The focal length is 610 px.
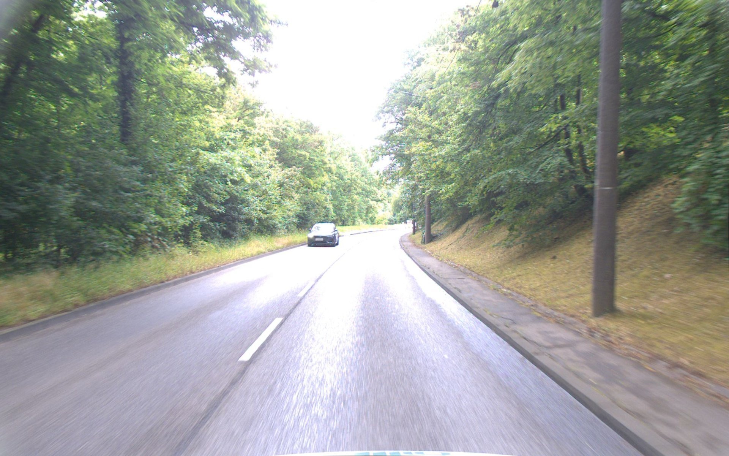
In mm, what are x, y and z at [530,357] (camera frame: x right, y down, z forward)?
(1846, 1463, 7061)

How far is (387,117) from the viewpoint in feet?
180

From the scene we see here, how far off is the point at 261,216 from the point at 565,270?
818 inches

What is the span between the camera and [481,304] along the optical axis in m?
11.3

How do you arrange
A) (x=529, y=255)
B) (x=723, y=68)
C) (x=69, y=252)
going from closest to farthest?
1. (x=723, y=68)
2. (x=69, y=252)
3. (x=529, y=255)

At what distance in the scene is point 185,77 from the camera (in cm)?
2030

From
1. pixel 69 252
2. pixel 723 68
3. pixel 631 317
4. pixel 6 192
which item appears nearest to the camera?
pixel 631 317

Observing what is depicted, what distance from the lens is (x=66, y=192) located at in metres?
12.0

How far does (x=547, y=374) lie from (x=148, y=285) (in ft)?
32.3

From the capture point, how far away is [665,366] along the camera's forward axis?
6332mm

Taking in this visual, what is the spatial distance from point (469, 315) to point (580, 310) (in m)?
1.84

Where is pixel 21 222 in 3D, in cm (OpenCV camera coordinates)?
(-632, -3, 1111)

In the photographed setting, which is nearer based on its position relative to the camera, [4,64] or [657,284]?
[657,284]

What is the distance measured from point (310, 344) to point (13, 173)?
7434 millimetres

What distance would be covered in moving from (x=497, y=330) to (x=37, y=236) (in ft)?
30.1

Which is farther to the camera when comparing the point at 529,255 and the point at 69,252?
the point at 529,255

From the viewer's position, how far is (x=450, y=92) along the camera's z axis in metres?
23.4

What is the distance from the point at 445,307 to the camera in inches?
450

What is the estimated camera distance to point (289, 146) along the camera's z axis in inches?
2069

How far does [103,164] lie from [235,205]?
13.8 meters

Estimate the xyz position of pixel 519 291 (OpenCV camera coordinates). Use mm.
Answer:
(3125, 1343, 12866)

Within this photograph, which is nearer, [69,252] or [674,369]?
[674,369]

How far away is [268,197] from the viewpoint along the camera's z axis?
106 feet
